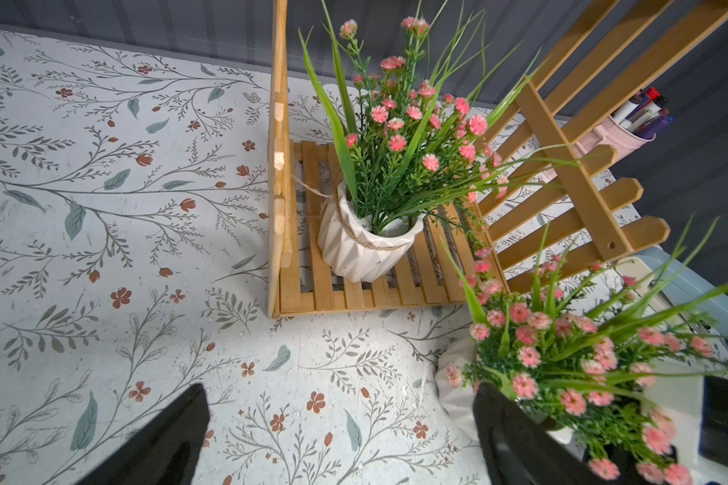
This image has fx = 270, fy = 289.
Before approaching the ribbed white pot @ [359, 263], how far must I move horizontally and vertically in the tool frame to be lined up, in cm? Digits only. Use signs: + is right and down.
(1.9, 4.3)
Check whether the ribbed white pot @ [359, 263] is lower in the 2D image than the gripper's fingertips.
no
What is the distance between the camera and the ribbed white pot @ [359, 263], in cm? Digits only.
25.2
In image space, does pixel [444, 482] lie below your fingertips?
yes
